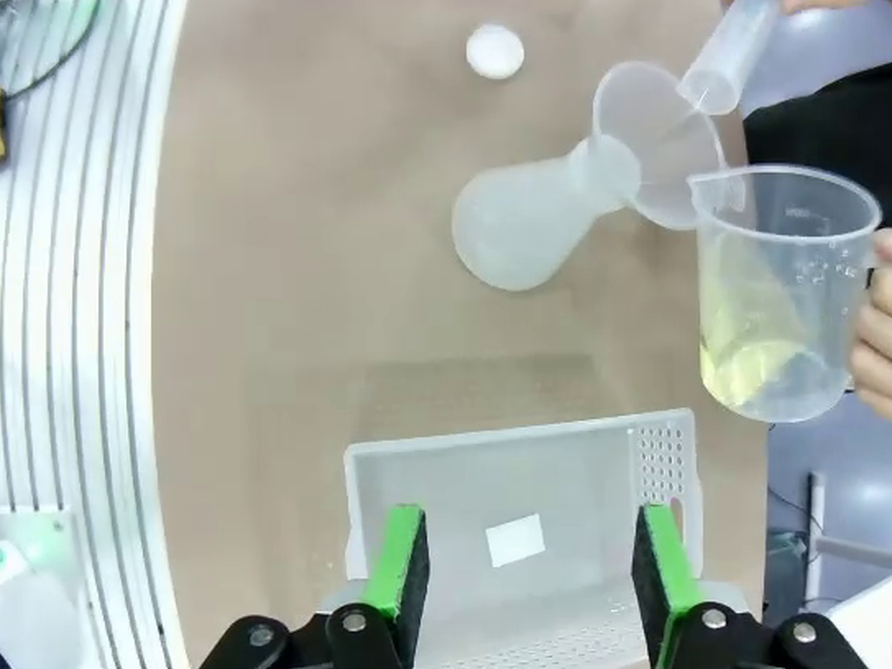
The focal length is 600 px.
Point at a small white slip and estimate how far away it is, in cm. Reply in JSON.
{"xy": [516, 539], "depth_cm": 50.3}
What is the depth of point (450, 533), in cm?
48.0
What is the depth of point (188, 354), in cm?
40.1
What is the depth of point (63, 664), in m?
0.409
